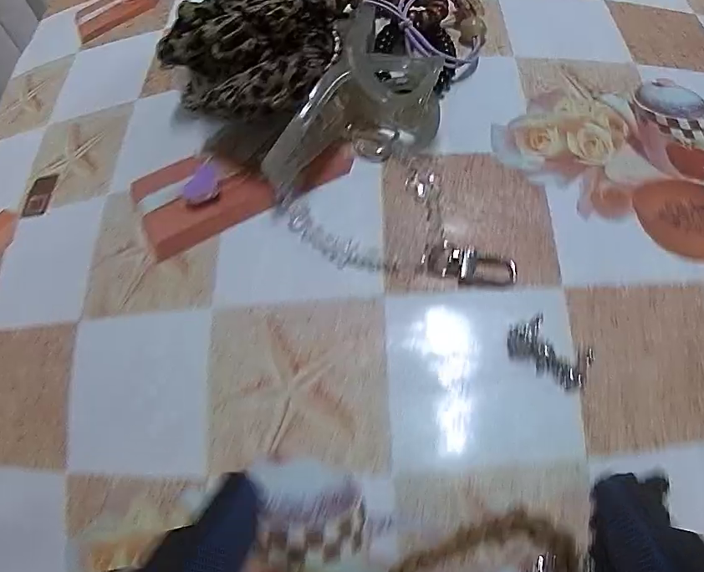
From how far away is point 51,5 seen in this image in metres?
0.322

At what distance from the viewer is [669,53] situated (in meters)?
0.229

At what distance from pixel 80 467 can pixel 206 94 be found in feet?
0.528

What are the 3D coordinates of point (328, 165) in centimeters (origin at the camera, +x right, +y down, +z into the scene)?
(-1.1, -5.1, 21.7)

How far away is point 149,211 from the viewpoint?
22.2cm

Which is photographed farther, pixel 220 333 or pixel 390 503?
pixel 220 333

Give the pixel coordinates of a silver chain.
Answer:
(433, 189)

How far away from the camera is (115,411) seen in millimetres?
186

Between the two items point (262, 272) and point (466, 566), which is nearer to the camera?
point (466, 566)

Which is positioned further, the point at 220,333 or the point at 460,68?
the point at 460,68

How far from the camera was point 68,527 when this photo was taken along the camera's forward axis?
0.169 metres

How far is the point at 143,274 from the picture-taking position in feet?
0.684

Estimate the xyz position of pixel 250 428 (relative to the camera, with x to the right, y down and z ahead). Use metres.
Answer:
(-0.037, 0.049, 0.176)

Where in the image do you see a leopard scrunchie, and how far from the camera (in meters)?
(258,21), 0.198 meters

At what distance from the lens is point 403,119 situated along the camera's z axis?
207 millimetres

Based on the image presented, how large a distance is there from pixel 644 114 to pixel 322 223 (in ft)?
0.529

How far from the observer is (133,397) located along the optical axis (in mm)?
187

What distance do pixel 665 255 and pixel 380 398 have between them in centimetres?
12.7

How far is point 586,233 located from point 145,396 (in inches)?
7.23
